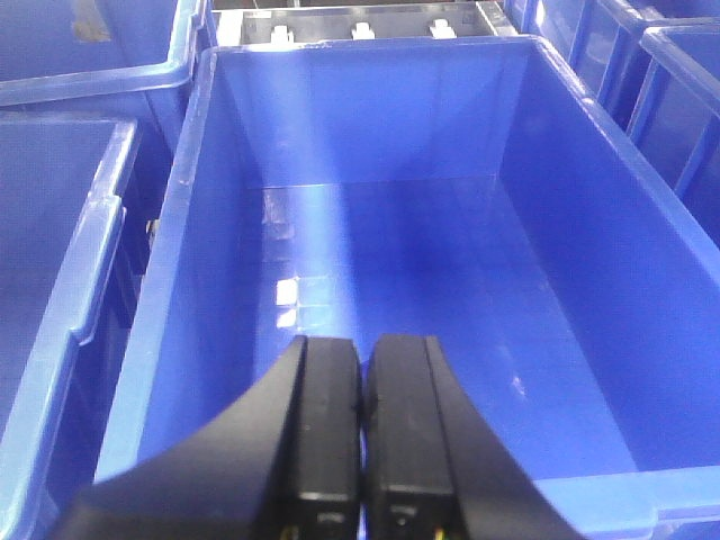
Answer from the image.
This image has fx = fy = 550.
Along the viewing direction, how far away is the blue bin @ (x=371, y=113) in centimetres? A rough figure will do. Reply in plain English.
In camera coordinates, the blue bin @ (x=371, y=113) has a depth of 59 centimetres.

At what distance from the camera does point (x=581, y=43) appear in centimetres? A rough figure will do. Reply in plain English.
Point (x=581, y=43) appears at a camera distance of 70 centimetres.

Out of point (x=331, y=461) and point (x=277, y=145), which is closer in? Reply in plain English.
In this photo, of point (x=331, y=461) and point (x=277, y=145), the one closer to the camera is point (x=331, y=461).

